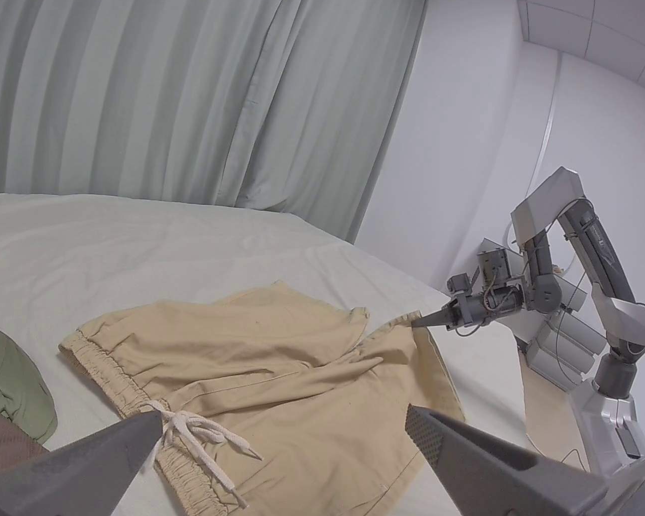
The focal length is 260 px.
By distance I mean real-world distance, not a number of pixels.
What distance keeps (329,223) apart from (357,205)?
1.034 ft

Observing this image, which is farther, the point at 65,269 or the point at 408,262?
the point at 408,262

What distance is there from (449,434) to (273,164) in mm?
1542

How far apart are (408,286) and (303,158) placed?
1.030 metres

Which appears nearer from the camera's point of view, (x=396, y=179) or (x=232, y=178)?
(x=232, y=178)

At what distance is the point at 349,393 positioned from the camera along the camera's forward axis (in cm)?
33.3

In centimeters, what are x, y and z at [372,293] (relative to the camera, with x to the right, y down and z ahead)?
(14.9, 10.5, 77.5)

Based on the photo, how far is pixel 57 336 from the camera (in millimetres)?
209

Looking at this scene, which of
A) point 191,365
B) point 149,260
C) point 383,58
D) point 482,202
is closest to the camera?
point 191,365

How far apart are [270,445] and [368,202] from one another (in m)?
2.206

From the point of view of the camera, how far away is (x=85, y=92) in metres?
0.620

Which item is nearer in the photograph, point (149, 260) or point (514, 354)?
point (149, 260)

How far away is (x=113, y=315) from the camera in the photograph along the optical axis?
252 millimetres

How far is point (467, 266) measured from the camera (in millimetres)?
2185

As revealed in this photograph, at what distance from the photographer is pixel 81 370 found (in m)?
0.187

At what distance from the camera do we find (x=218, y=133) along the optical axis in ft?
3.840

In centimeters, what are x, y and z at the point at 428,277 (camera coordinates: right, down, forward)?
(94.3, 15.7, 225.7)

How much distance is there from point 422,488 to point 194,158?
1378 millimetres

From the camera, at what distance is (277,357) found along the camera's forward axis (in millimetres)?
318

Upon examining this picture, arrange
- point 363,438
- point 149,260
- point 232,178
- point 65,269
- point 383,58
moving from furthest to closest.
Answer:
point 383,58, point 232,178, point 149,260, point 65,269, point 363,438

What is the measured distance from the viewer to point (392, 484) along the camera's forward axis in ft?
0.717

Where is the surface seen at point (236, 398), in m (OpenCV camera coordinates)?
(-0.088, 0.149, 0.240)

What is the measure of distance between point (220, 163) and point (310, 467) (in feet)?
4.386
